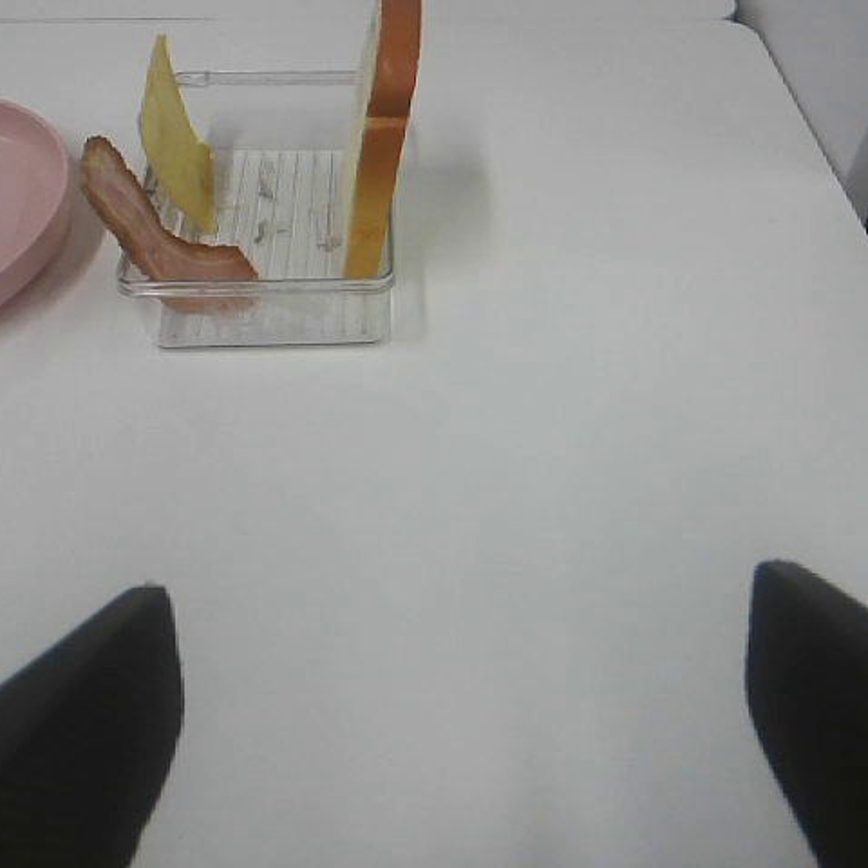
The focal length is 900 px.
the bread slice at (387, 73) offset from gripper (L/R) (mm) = left 21
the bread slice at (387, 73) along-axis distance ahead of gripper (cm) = 34.1
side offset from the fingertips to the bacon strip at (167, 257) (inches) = left 5.2
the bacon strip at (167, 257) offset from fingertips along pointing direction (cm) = 34.5
